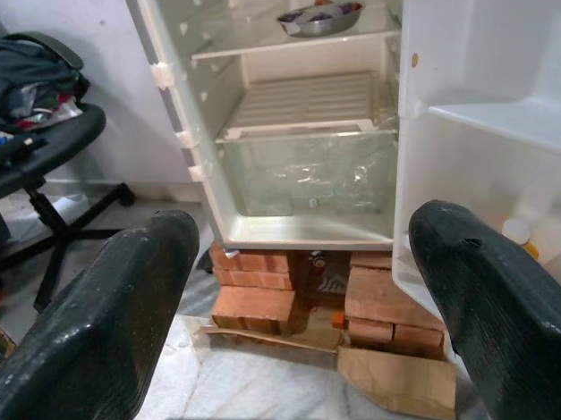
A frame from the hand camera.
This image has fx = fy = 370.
> Quick one: the point at 505,208 nearer the lens than the point at 170,28? Format: JSON
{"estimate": true}
> What distance is there between the point at 170,28 and the point at 69,116 in millimetres? Format: JSON
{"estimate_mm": 578}
> Give the depth of the point at 69,116 relative to the camera. Use millimetres. Format: JSON
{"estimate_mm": 1038}
